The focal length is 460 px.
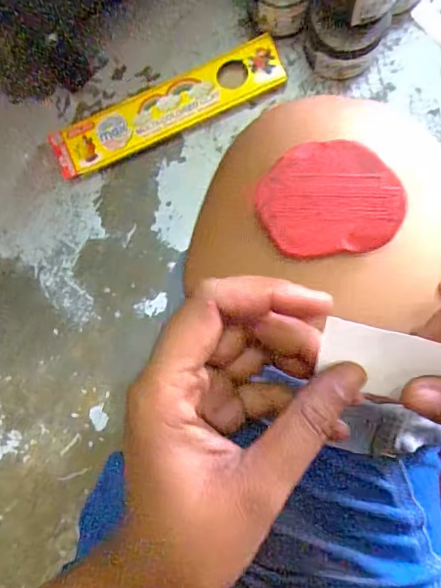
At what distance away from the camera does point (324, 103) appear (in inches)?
9.16

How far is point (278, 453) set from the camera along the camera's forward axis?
0.532 ft

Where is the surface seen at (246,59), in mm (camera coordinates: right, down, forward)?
(25, -221, 437)

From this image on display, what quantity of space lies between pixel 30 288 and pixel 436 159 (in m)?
0.387

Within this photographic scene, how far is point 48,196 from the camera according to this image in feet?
1.543

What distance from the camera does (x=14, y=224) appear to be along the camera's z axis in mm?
474

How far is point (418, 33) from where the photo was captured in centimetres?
43.5

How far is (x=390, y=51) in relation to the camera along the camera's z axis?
1.436 ft

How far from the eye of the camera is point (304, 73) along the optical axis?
446 mm

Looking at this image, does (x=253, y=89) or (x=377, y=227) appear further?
(x=253, y=89)

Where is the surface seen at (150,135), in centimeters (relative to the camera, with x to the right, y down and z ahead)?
(-6.8, -15.4, 44.9)

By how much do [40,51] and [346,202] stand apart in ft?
1.321

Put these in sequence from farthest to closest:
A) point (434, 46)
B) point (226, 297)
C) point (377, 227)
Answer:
point (434, 46) > point (377, 227) > point (226, 297)

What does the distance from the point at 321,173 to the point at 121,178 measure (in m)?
0.305

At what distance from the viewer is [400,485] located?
0.811ft

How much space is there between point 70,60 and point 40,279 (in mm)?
220

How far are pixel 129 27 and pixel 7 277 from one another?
0.907ft

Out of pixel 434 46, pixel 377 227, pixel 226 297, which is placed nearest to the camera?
pixel 226 297

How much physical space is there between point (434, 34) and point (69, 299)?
0.433 metres

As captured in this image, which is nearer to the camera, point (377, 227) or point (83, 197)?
point (377, 227)

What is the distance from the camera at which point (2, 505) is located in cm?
47.9

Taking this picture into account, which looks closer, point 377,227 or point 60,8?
point 377,227

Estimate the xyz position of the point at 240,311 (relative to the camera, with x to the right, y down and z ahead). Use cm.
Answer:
(0.7, 0.6, 16.3)
